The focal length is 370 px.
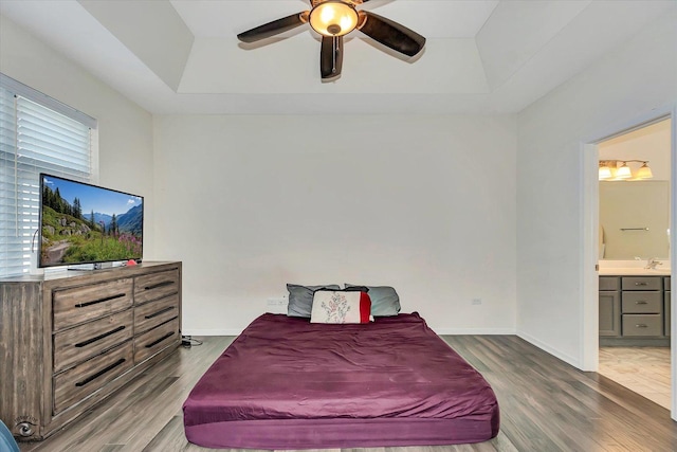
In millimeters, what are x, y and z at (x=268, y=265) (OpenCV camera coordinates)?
(-859, 478, 4520)

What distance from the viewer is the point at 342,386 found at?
2.18 m

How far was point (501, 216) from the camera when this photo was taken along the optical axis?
4578mm

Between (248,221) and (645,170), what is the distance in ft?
15.9

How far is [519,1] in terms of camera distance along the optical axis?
2947 mm

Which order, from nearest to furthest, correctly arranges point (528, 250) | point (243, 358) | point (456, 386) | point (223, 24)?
1. point (456, 386)
2. point (243, 358)
3. point (223, 24)
4. point (528, 250)

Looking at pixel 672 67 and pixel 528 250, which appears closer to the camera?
pixel 672 67

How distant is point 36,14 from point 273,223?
2.77 metres

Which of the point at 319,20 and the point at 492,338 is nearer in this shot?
the point at 319,20

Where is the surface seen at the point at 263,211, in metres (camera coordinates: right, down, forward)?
(-0.91, -0.18, 4.54)

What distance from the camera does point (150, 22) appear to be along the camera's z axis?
3.04 m

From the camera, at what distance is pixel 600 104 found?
3.17 m

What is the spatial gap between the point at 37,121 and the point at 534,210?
4.77m

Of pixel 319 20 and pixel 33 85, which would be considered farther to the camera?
pixel 33 85

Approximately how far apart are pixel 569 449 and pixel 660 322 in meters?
2.85

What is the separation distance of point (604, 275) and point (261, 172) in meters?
4.02

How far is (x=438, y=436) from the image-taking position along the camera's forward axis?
6.98ft

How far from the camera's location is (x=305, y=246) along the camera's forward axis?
4527 mm

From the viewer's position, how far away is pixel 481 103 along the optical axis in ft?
13.6

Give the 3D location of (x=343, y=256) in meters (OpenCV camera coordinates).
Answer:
(0.06, 0.38, 4.53)

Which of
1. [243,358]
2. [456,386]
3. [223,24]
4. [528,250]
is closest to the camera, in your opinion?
[456,386]

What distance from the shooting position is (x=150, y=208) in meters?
4.46

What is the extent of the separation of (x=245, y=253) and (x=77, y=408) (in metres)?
2.34
